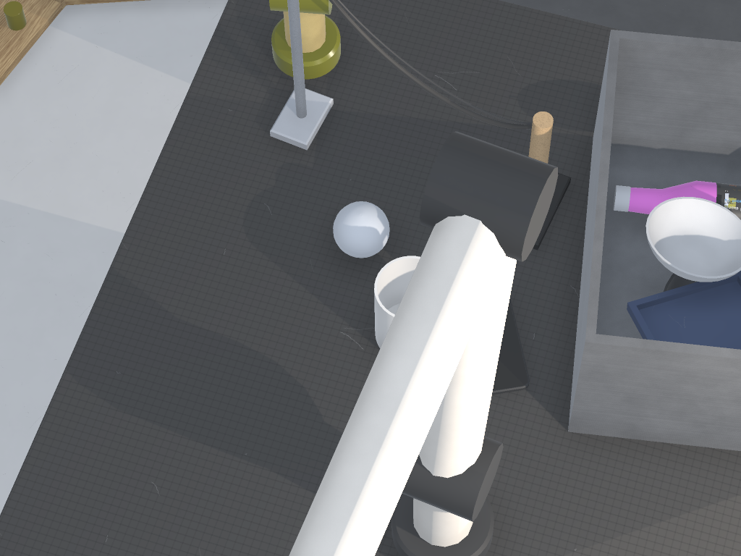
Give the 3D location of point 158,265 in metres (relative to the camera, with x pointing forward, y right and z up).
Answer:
(2.251, -0.252, 0.015)

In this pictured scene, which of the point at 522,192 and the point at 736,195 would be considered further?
the point at 736,195

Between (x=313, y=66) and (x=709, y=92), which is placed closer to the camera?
(x=709, y=92)

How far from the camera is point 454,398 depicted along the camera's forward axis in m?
1.778

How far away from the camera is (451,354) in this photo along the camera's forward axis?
1560mm

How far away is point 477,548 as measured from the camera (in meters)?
2.034

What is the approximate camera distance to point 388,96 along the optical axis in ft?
7.763

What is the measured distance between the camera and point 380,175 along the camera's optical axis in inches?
90.91

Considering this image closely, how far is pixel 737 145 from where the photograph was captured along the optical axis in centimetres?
228.9

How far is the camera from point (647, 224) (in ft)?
7.074

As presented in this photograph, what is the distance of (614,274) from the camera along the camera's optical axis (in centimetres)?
223.5

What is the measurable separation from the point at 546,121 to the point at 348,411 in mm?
396

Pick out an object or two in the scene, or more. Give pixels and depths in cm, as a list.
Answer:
- ball (361, 229): 219.9 cm

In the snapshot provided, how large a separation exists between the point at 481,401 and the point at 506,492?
336 mm

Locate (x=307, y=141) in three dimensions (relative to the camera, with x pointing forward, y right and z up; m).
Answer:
(2.317, -0.077, 0.167)

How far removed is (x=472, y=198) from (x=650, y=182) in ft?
2.572

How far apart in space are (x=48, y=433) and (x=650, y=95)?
79.9 centimetres

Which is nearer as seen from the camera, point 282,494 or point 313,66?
point 282,494
